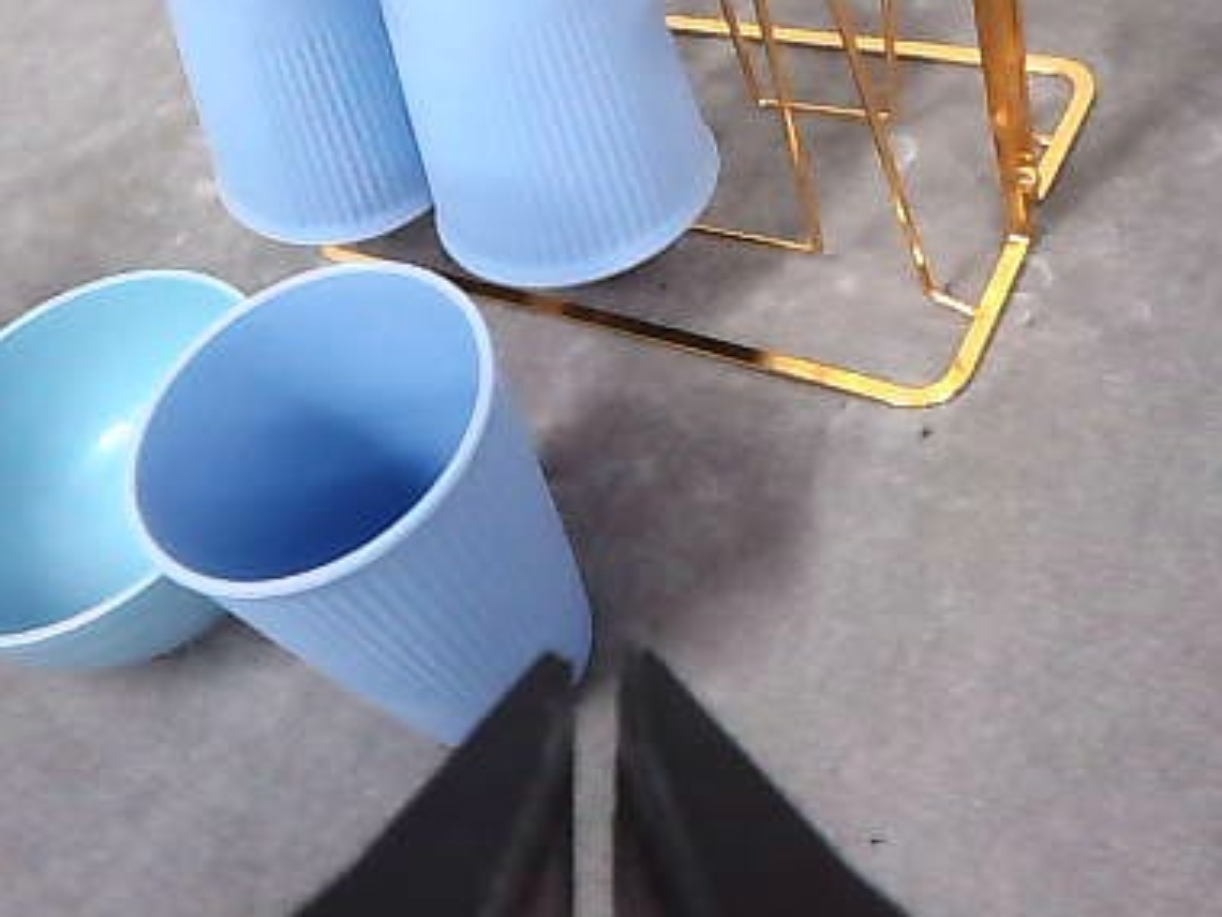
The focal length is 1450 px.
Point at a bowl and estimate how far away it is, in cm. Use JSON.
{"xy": [8, 551], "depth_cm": 42.1}
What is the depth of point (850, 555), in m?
0.360
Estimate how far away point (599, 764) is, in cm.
34.7
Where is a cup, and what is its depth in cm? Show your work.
Pixel: (567, 146)
Edges: (400, 68), (659, 0)
Apparent size = sqrt((659 - 400)^2 + (68 - 0)^2) = 268 px
Real size: about 6.6 cm
Distance from the camera = focal length * real size / apparent size = 1450 * 6.6 / 268 = 35.7 cm
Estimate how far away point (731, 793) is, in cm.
9.4
